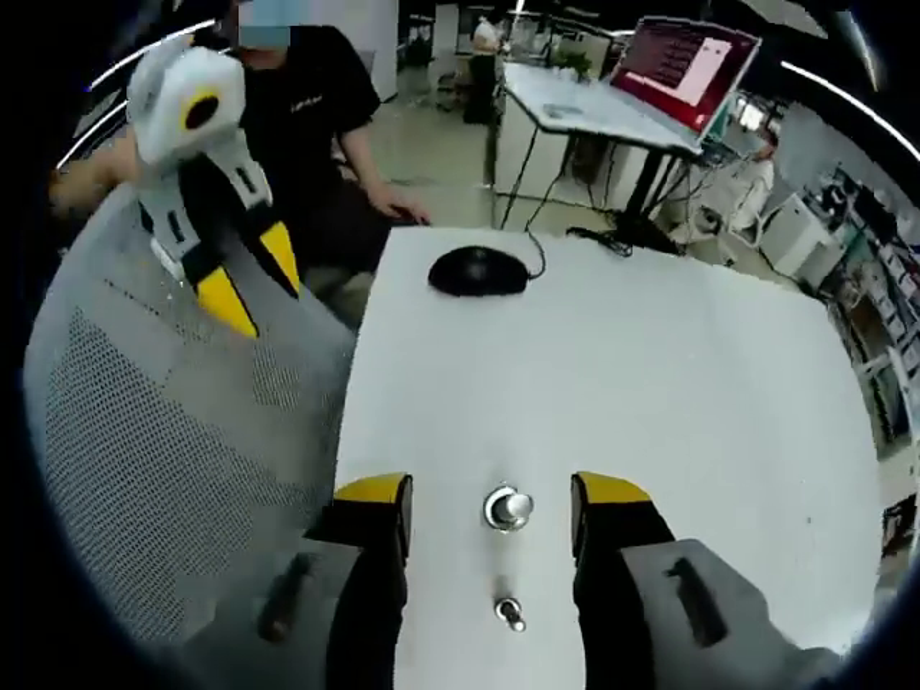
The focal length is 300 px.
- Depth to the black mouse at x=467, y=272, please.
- Approximately 331 mm.
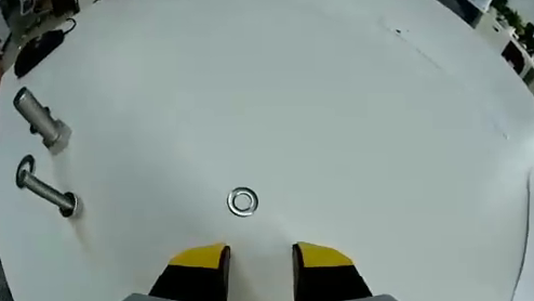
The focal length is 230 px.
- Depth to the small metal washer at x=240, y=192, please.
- Approximately 145 mm.
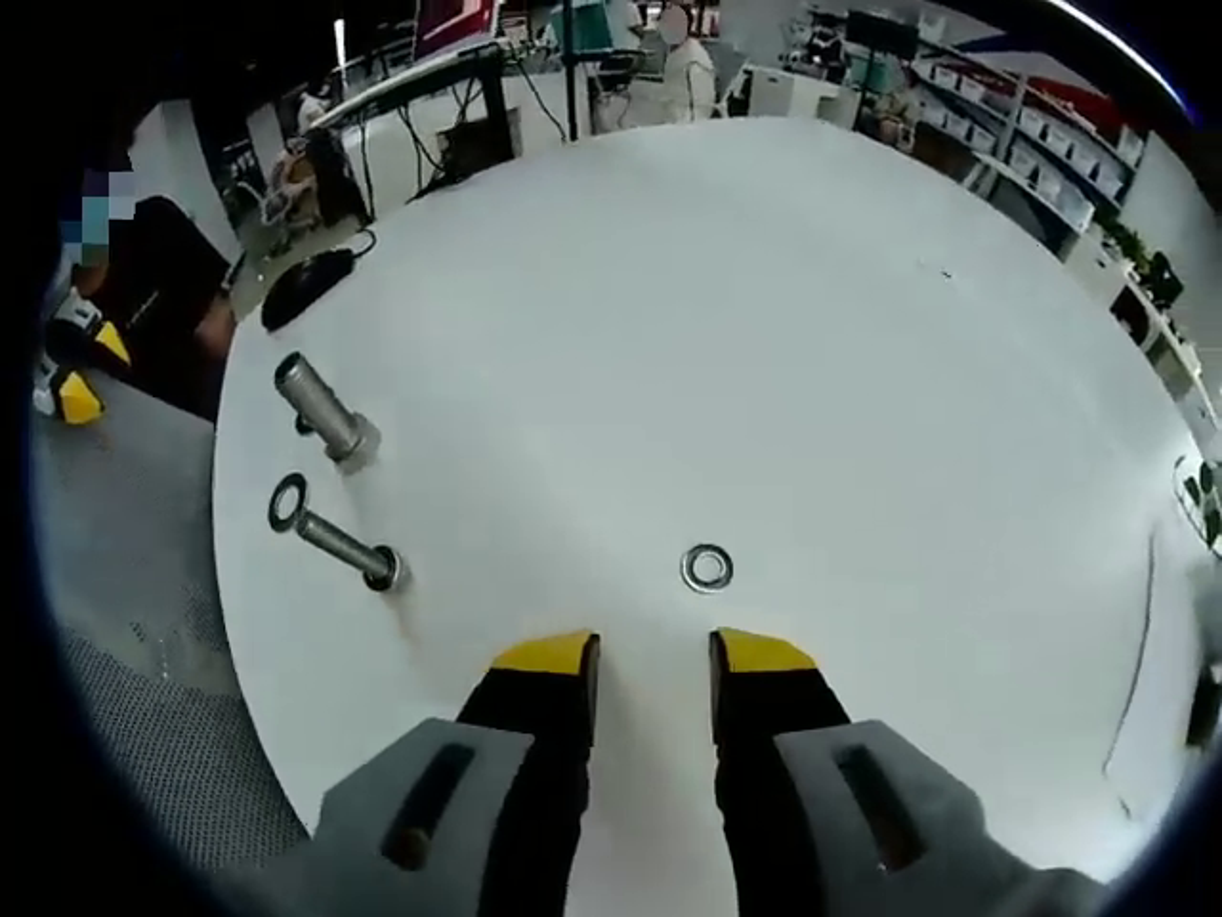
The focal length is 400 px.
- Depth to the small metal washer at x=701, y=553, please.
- Approximately 146 mm.
